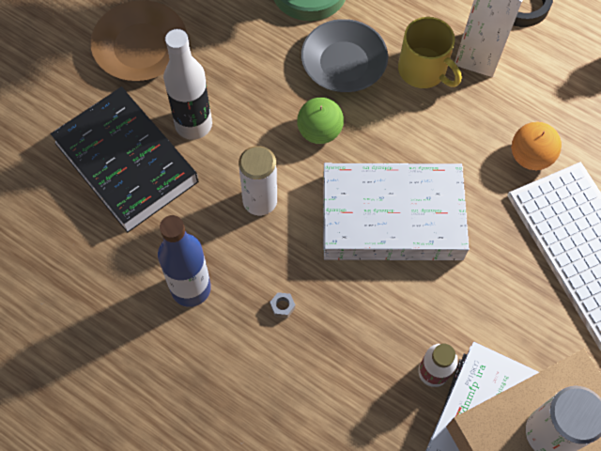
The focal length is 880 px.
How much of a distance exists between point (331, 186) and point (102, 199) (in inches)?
13.83

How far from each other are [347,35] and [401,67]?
111 mm

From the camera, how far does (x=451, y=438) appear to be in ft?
3.832

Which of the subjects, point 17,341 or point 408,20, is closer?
point 17,341

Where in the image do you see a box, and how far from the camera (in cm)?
(394, 211), 130.9 cm

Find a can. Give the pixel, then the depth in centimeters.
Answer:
(565, 421), 99.6 centimeters

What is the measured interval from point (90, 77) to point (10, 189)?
22.9 centimetres

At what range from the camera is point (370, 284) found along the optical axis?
1312 millimetres

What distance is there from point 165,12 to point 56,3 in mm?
193

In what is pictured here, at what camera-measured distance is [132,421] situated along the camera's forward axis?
122.7 centimetres

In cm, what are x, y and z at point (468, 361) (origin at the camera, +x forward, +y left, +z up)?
(121.0, -23.0, -18.6)

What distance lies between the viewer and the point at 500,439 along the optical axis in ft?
3.634

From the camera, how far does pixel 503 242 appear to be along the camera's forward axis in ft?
4.398

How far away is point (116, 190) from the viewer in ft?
4.364

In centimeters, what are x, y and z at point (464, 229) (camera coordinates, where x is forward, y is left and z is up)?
(129.9, -24.2, -0.6)

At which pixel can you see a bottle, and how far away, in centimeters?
(438, 365), 117.7 centimeters

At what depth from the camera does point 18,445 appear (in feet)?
3.977

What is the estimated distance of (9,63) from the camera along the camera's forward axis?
4.779ft

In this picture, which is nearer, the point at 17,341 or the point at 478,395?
the point at 478,395

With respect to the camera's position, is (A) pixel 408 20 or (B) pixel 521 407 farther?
(A) pixel 408 20
